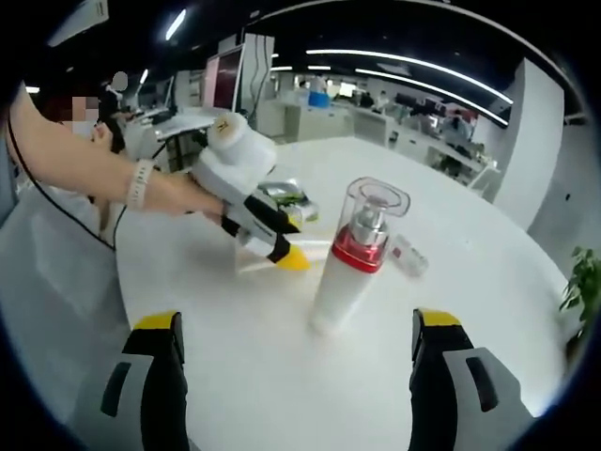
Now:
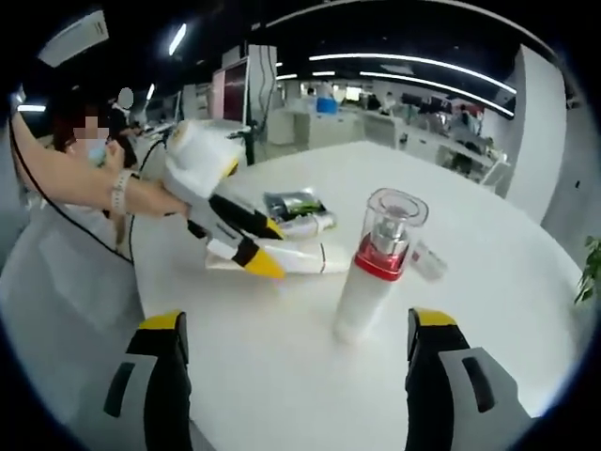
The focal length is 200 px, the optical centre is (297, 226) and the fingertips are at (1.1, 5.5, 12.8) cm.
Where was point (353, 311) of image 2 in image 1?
[330, 302]
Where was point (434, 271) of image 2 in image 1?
[415, 268]
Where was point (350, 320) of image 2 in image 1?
[327, 312]
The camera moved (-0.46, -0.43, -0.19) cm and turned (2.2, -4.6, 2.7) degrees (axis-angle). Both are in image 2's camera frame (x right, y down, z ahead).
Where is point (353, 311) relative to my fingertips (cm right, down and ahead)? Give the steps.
In image 1: (330, 302)
Lens distortion: small
Without the rotation = (330, 302) rotated by (-2.2, 4.6, -2.7) degrees = (351, 310)
Parallax in x = 351 − 353 = -2 px, too small to triangulate
Depth by eye ≈ 15.6 cm
Right of the camera ≈ 4.8 cm
Down from the camera ≈ 7.3 cm
From the fingertips = (right, down, depth) − fingertips = (4.8, 7.3, 15.6) − (1.1, 5.5, 12.8) = (3.7, 1.8, 2.8) cm
If I closed now, would that point be between the fingertips? no
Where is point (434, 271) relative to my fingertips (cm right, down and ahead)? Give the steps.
In image 1: (415, 268)
Lens distortion: too large to triangulate
Depth by eye ≈ 25.0 cm
Right of the camera ≈ 21.2 cm
Down from the camera ≈ 6.9 cm
From the fingertips = (right, down, depth) − fingertips = (21.2, 6.9, 25.0) − (1.1, 5.5, 12.8) = (20.1, 1.4, 12.2) cm
If I closed now, would that point be between the fingertips? no
